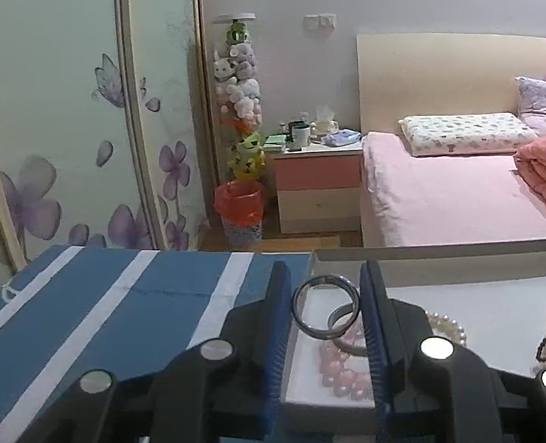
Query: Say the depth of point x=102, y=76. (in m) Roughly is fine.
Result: 1.26 m
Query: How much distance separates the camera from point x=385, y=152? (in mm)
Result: 1810 mm
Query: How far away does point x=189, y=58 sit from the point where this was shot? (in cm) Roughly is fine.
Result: 200 cm
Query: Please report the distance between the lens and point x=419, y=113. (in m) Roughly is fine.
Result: 2.03 m
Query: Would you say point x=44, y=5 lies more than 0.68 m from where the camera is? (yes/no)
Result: Yes
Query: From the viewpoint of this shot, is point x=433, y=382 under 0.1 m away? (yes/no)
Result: Yes
